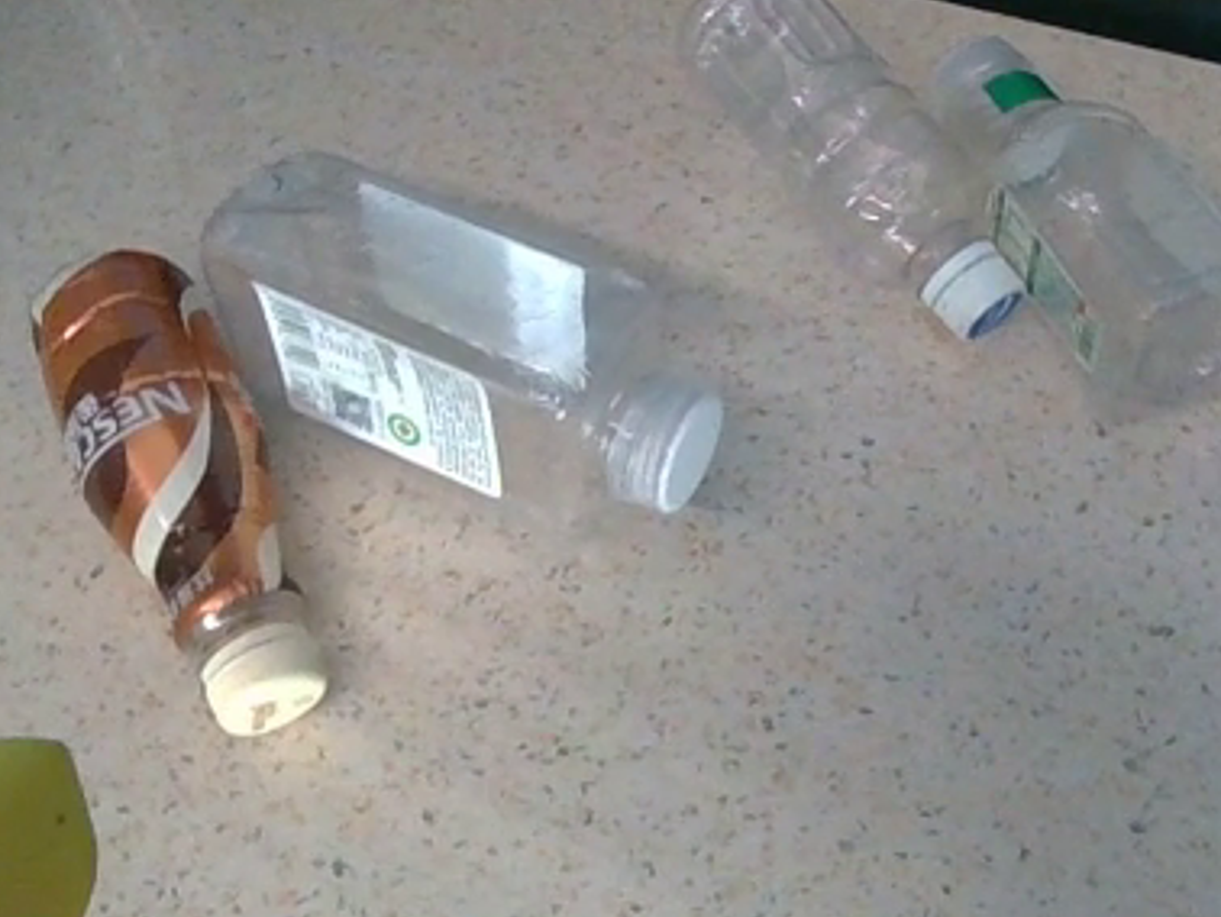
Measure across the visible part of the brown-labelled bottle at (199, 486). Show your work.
True size ~ 5.0 cm
Edge pixels: (104, 528), (267, 458)
Apparent size = sqrt((267 - 104)**2 + (528 - 458)**2) = 177 px
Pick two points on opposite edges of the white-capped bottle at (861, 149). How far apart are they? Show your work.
True size ~ 5.3 cm
Edge pixels: (806, 198), (918, 100)
Apparent size = sqrt((918 - 806)**2 + (198 - 100)**2) = 149 px
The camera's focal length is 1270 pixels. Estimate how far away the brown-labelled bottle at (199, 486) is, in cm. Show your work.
Depth = focal length * true size / apparent size = 1270 * 5.0 / 177 = 35.9 cm
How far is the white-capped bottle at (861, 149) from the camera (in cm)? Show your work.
Depth = focal length * true size / apparent size = 1270 * 5.3 / 149 = 45.2 cm
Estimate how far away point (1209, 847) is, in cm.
33.1
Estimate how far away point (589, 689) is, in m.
0.371
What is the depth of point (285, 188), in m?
0.392
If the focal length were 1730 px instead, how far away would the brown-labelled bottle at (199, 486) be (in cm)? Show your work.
Depth = focal length * true size / apparent size = 1730 * 5.0 / 177 = 48.9 cm
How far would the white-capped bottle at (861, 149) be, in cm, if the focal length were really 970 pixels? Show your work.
Depth = focal length * true size / apparent size = 970 * 5.3 / 149 = 34.5 cm
